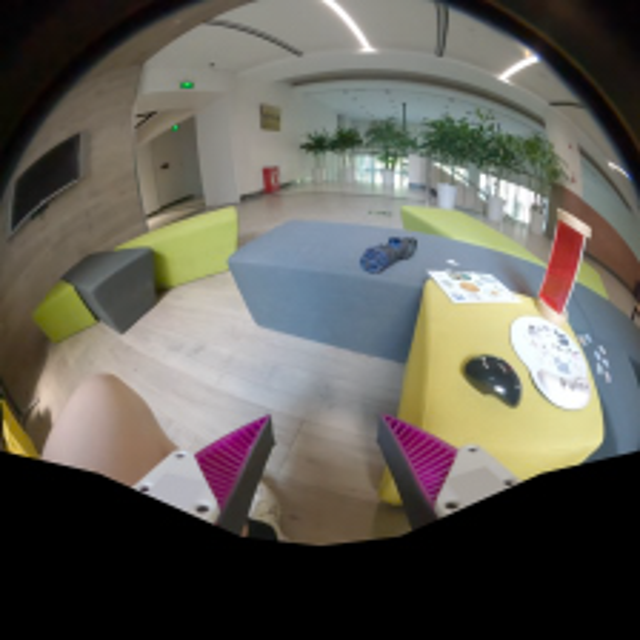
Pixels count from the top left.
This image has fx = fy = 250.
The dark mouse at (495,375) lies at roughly 0.262 m from the camera.
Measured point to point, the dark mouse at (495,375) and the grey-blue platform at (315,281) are 0.569 m apart.
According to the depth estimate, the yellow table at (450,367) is 0.321 m from the camera.
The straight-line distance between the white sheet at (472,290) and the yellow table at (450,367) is 0.257 m.
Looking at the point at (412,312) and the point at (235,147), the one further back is the point at (235,147).
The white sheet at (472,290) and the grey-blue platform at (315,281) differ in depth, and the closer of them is the white sheet.
